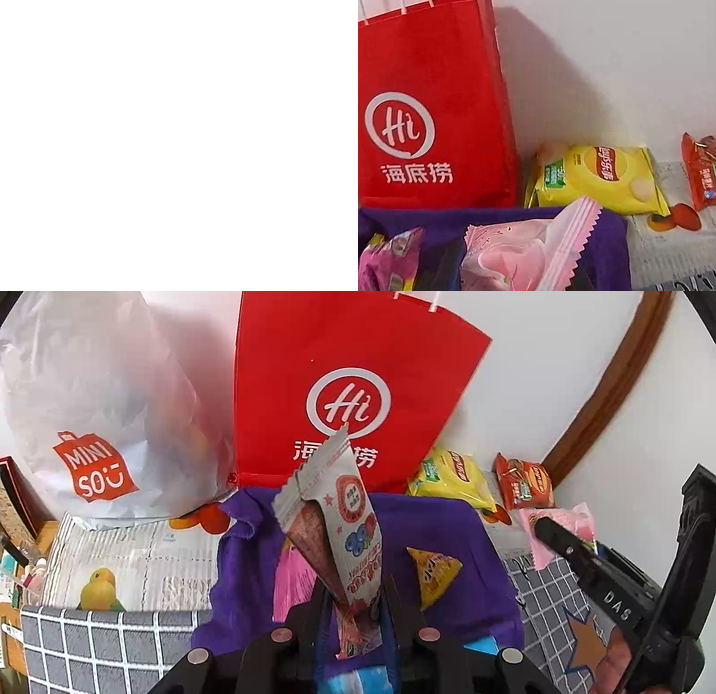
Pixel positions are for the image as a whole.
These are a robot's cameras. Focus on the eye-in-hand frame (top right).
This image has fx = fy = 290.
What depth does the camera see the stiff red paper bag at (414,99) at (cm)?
26.4 cm.
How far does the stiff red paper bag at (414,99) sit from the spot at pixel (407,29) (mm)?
72 mm.
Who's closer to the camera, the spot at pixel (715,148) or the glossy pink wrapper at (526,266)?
The glossy pink wrapper at (526,266).
